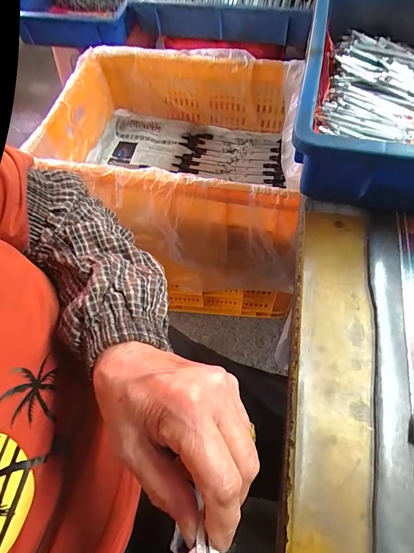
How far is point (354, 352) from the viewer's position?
0.253 metres

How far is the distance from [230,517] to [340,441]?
102 mm

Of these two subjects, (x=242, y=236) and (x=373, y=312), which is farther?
(x=242, y=236)

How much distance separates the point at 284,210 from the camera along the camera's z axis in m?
0.522

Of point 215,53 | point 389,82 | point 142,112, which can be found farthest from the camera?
point 142,112

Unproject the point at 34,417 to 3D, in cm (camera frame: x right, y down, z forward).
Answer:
(-11.6, 9.5, 22.9)

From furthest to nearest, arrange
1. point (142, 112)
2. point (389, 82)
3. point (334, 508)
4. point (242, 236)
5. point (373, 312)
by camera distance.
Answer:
1. point (142, 112)
2. point (242, 236)
3. point (389, 82)
4. point (373, 312)
5. point (334, 508)

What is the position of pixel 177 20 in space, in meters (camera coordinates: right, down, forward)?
(-0.067, -0.578, 0.768)

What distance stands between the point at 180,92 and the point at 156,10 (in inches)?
8.23

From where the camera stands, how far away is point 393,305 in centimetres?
26.8

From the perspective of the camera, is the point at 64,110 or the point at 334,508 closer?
the point at 334,508

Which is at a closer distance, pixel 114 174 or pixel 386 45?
pixel 386 45

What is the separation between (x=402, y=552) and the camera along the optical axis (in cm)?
19.2

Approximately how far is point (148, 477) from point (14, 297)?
0.145 metres

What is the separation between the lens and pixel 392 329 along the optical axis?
258mm

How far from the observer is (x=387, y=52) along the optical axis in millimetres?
385

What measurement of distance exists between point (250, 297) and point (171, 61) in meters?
0.550

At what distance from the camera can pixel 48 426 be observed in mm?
236

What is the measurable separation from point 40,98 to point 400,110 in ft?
5.141

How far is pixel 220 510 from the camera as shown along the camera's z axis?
0.505ft

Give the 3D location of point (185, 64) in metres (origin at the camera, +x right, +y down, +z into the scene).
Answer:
(-0.043, -0.431, 0.692)

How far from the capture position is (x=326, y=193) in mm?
314

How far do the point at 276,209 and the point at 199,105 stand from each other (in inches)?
14.74
